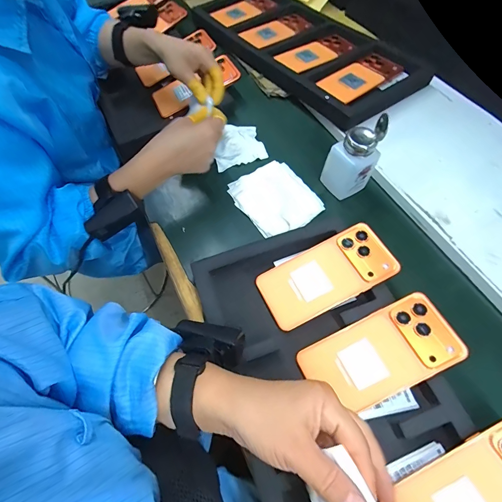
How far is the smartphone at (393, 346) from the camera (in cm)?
34.1
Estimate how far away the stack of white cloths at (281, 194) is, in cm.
48.9
